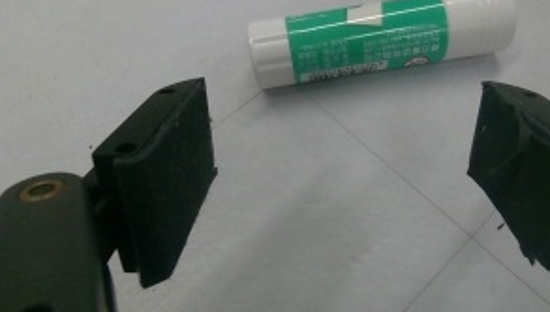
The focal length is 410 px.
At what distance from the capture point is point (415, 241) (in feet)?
0.420

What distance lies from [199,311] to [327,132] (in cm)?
7.4

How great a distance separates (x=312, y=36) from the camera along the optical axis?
5.62 inches

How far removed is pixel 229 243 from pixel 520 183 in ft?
0.295

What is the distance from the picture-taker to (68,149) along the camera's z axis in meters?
0.164

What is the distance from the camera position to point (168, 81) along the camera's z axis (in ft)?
0.565

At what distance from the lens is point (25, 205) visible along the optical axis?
7.3 centimetres

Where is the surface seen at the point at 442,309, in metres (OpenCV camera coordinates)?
(0.050, 0.046, 0.118)

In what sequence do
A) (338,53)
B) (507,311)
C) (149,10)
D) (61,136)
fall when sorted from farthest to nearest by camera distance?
(149,10) > (61,136) > (338,53) > (507,311)

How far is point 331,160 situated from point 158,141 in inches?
3.06

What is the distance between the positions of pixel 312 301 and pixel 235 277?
0.026 m

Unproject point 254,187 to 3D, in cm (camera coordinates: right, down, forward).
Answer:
(-0.7, 1.1, 14.6)

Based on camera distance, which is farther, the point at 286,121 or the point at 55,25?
the point at 55,25

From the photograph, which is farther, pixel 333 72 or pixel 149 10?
pixel 149 10

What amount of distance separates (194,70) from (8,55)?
8.7cm

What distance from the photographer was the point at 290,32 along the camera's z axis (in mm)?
144

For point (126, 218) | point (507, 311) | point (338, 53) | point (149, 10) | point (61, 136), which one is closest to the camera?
point (126, 218)

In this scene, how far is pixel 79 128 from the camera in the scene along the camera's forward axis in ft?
0.550

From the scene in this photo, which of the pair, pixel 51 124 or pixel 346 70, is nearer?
pixel 346 70

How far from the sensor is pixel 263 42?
0.146 m

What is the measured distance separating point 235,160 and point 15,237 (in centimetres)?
9.0

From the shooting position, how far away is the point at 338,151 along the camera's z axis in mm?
147

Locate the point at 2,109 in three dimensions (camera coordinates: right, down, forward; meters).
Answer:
(-0.111, -0.019, 0.178)
